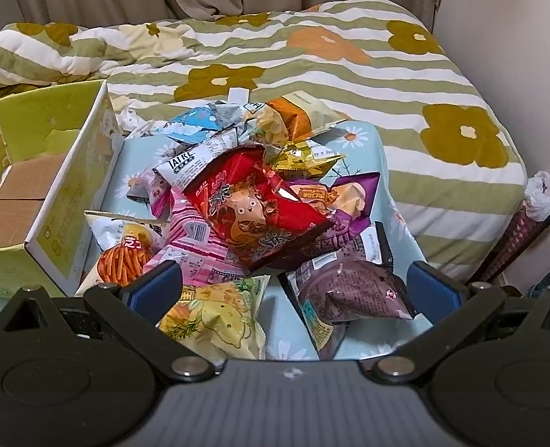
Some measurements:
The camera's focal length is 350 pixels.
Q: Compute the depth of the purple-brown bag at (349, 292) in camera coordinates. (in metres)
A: 0.300
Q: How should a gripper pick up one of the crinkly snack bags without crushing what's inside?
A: Pinch it gently by a flat sealed edge and lift slowly rather than squeezing the middle.
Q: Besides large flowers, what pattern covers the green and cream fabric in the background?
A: Wavy stripes
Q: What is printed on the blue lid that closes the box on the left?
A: The box on the left has no blue lid on it; it is open at the top.
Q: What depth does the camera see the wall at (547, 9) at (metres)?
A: 0.651
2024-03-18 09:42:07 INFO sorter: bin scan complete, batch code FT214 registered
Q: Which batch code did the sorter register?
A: The sorter registered batch code FT214.
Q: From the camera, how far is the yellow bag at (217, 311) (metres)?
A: 0.284
